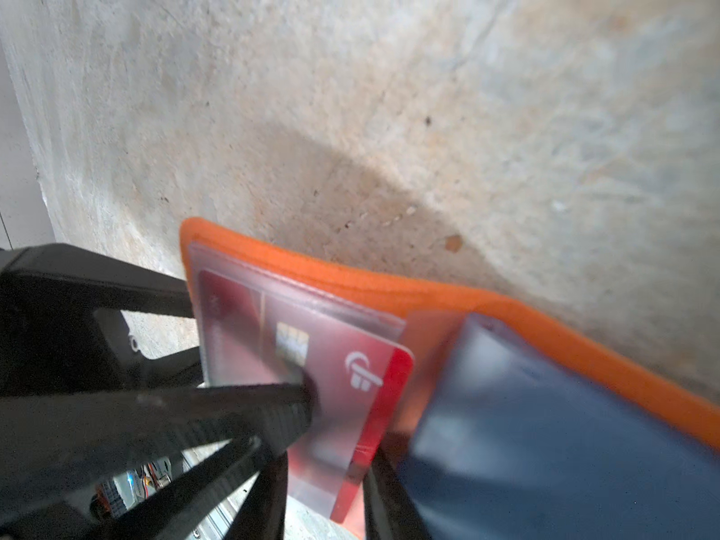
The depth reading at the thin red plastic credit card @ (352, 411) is 73 mm.
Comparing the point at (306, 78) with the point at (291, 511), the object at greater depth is the point at (291, 511).
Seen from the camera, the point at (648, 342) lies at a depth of 57 mm.
